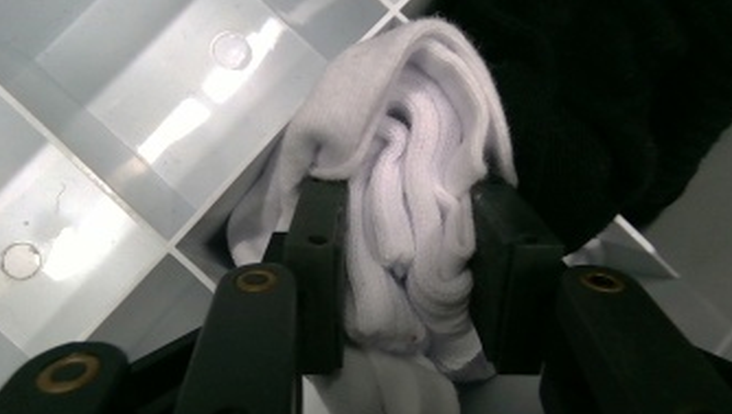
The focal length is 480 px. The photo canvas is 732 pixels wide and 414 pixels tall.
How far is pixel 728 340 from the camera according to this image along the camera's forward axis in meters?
0.073

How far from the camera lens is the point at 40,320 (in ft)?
0.438

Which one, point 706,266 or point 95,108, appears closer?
point 706,266

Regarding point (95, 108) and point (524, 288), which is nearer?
point (524, 288)

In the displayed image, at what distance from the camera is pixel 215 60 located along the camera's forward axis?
0.469ft

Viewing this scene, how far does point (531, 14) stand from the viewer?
0.296ft

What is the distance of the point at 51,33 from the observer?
136mm

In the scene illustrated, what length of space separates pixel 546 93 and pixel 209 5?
0.107 meters

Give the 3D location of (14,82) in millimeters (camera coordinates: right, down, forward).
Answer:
(-72, -26, 97)

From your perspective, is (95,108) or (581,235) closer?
(581,235)

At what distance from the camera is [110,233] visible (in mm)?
137

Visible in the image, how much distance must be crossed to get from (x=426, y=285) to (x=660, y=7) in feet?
0.204

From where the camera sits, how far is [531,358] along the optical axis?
7.2 cm

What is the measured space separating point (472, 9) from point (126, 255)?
0.113 m

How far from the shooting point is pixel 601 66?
0.084 metres

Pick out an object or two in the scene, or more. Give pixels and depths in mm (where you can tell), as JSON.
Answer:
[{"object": "rolled white sock", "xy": [421, 143], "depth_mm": 83}, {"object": "tray", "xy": [123, 165]}, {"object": "black sock", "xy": [619, 69], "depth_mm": 83}]

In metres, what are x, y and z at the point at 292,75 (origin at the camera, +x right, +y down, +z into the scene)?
(-0.022, -0.040, 0.144)

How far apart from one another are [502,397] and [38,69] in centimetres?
15.4
